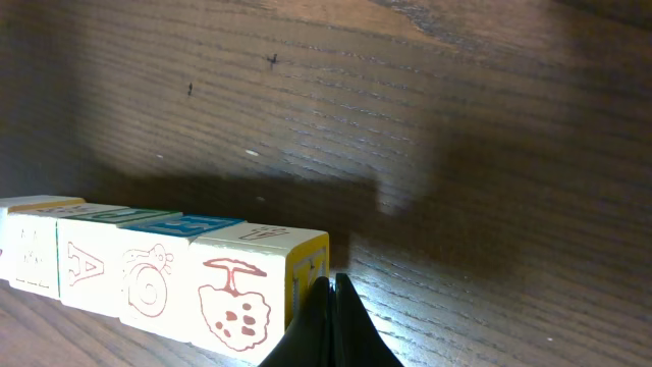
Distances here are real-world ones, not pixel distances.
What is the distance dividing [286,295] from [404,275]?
0.05 m

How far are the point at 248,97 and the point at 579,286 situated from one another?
126 millimetres

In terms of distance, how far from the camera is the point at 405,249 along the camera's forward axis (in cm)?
11.2

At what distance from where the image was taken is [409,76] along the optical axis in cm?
10.8

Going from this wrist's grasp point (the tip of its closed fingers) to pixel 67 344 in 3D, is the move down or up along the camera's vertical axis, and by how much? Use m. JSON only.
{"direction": "down", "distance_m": 0.046}

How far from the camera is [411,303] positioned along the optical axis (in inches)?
4.44

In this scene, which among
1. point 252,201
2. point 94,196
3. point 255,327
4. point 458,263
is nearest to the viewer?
point 255,327

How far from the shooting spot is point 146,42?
138mm

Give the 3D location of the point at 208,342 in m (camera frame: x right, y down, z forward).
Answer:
(-0.031, 0.044, 0.090)

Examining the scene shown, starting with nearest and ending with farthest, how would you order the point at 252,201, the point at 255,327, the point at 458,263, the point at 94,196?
the point at 255,327 < the point at 458,263 < the point at 252,201 < the point at 94,196

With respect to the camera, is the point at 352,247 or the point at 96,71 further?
the point at 96,71

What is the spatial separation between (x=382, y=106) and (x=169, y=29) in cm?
9.3

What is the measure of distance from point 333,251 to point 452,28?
8.4cm

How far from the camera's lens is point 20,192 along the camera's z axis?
166mm

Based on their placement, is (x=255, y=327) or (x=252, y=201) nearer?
(x=255, y=327)

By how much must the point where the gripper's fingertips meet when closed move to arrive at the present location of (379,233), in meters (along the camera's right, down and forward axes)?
(0.020, -0.017, 0.020)

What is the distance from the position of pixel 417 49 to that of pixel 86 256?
12.6 centimetres

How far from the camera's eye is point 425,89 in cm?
10.7

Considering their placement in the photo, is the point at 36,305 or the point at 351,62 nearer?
the point at 351,62

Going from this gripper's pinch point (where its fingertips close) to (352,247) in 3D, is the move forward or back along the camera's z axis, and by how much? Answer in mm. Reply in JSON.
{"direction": "forward", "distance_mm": 23}

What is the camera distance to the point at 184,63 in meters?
0.13

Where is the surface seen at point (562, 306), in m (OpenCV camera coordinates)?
(0.073, 0.038, 0.100)

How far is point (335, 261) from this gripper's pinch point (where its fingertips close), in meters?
0.03

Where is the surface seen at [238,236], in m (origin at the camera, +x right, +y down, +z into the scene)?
(-0.024, 0.015, 0.095)

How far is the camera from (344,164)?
0.382 ft

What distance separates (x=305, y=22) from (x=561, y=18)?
0.08 metres

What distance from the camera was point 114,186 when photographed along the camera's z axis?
0.15m
